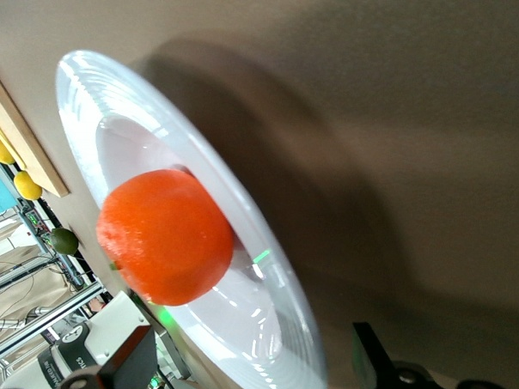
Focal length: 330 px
From the tips of the fingers, how far forward along the approach axis is the plate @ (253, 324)? Measure in centimeters. A rough figure will do. -> 3 centimetres
Give me the in-plane correction for aiming the gripper at the orange. Measure in centimeters. A rough figure will do. -> left by 4 centimetres and up by 5 centimetres
